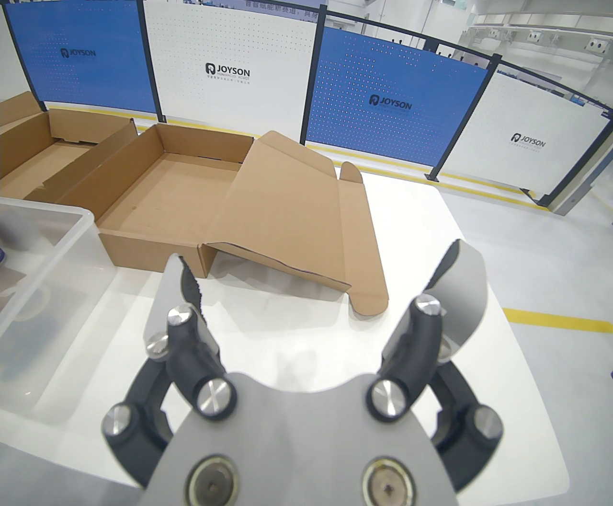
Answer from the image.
> distance from camera to the spot at (240, 201)? Measure in centimeters. Reply in plain English.
The camera is separated from the spot at (240, 201) by 34 cm.
> Pick the nearer of the spot at (340, 159) and the spot at (114, 331). Reply in plain English.
From the camera's viewpoint, the closer of the spot at (340, 159) and the spot at (114, 331) is the spot at (114, 331).
> Between the spot at (355, 108) and the spot at (240, 201), what's the distance? Measure in centimeters. Reply in plain English.
In the real scene, the spot at (355, 108) and the spot at (240, 201) are separated by 219 cm, point to point.
> Tell me how far into the scene the spot at (508, 406) sits, measured from the camera. Measure in centimeters. Reply in plain English.
The spot at (508, 406) sits 26 cm from the camera.
> Find the depth of the spot at (355, 108). Measure in centimeters. Reply in plain English.
From the lens, the spot at (355, 108) is about 209 cm away.
> What is the direct line distance between the spot at (338, 146) and the spot at (508, 406)? Measure in centimeters. Reply in plain English.
Measured in 3D, the distance from the spot at (338, 146) to the spot at (508, 406) is 242 cm.
> Length of the straight line joining the spot at (107, 25) and the spot at (114, 331)? Measure in centimeters. Reply in plain English.
Going straight from the spot at (107, 25) to the spot at (114, 331) covers 292 cm.
